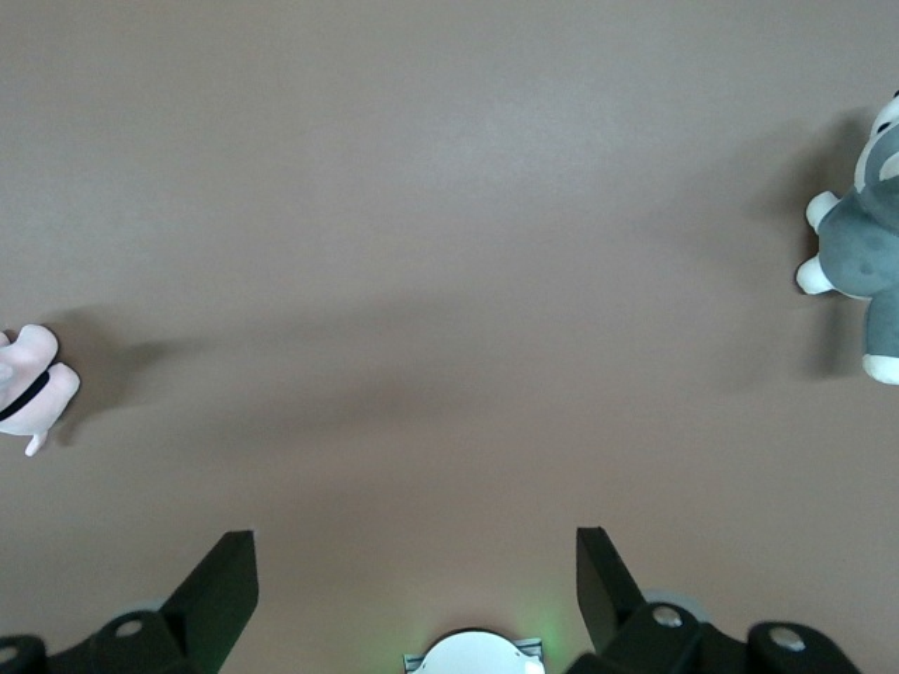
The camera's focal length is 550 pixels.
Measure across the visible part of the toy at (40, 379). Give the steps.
Real size ≈ 14.5 cm
Endpoints: (40, 326), (40, 448)
Size in the image = 448 - 326 = 122 px
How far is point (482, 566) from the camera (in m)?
0.696
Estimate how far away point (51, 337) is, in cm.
60.7
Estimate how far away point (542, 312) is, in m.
0.622
